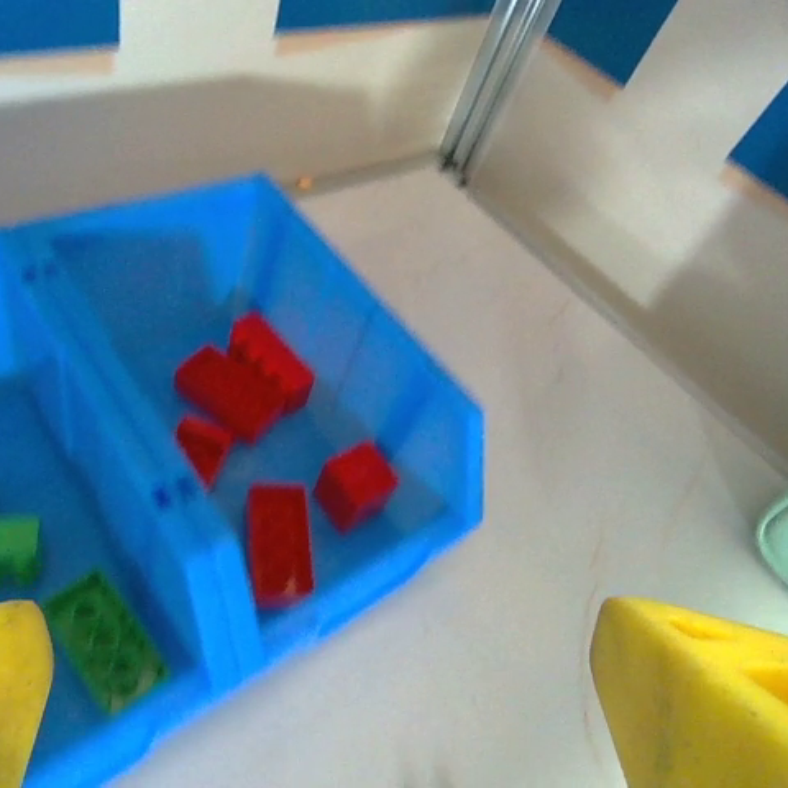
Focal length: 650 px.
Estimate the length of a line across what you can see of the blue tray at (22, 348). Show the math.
Real span ≈ 24.5 cm
Opposite edges: (64, 217), (173, 727)
Span in pixels = √((173 - 64)² + (727 - 217)²) = 522 px
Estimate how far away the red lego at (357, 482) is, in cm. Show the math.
Real span ≈ 4.7 cm
Opposite edges: (321, 506), (387, 463)
Span in pixels = √((387 - 321)² + (506 - 463)²) = 79 px
Distance = focal length · real span / span in pixels = 650 · 4.7 / 79 = 38.7 cm
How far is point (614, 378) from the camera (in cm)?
52.4
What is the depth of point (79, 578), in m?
0.307
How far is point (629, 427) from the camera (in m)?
0.492
